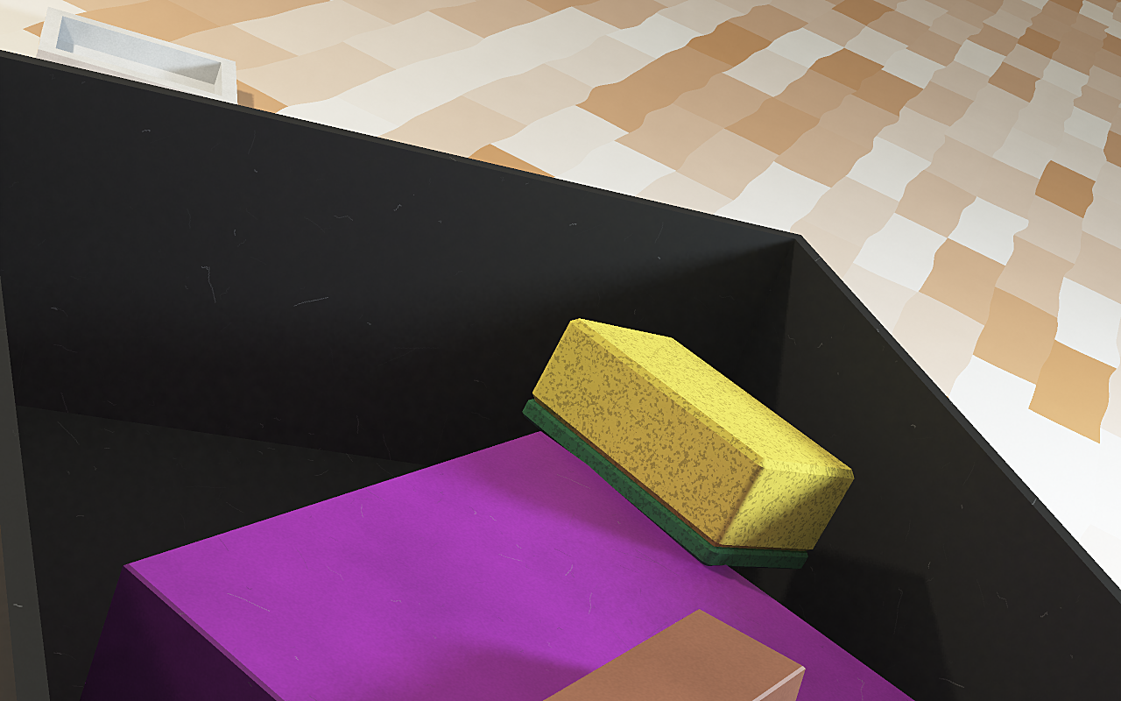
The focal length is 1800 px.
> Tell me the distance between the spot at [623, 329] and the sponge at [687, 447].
0.064 metres
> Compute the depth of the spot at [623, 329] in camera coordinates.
0.574 metres
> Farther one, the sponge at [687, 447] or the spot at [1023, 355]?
The spot at [1023, 355]
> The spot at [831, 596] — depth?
0.595 metres
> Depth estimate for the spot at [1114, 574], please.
0.798 metres
